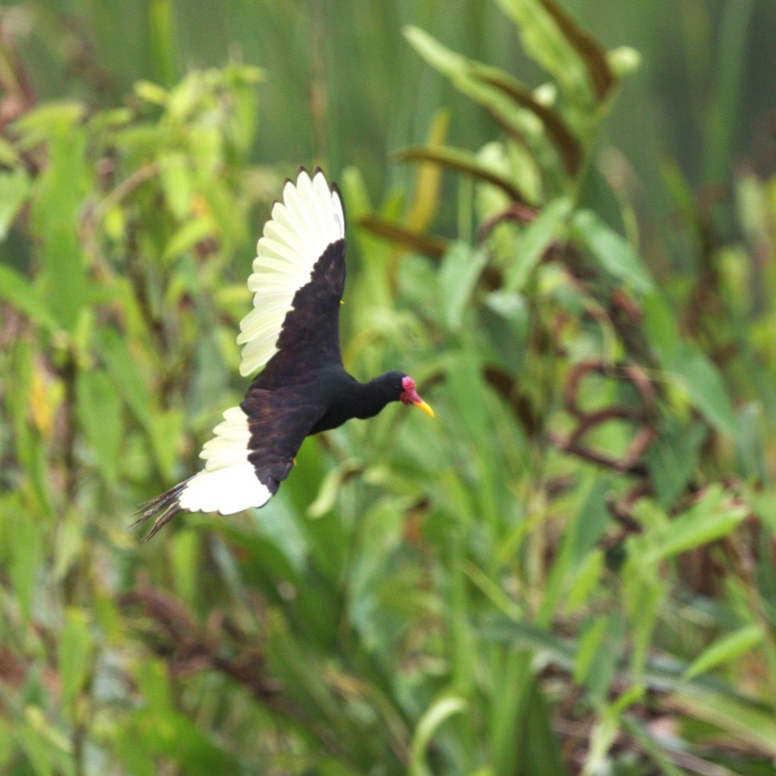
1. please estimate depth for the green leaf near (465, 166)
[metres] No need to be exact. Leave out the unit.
1.5
